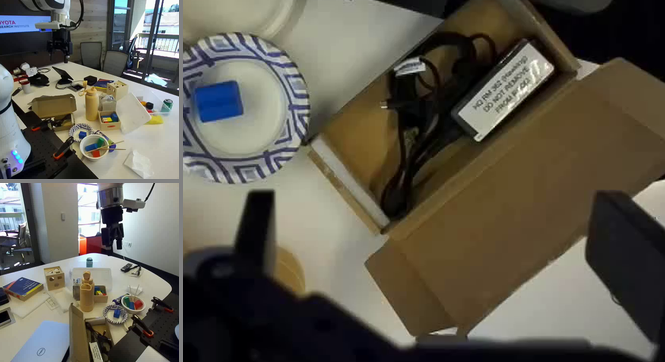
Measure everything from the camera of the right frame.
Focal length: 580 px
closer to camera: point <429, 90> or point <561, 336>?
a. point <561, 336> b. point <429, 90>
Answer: b.
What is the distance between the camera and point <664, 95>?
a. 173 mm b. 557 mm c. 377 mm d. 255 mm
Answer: b.
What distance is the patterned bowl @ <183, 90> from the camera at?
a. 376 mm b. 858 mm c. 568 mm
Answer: c.
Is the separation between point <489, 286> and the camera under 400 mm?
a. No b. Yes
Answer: a.
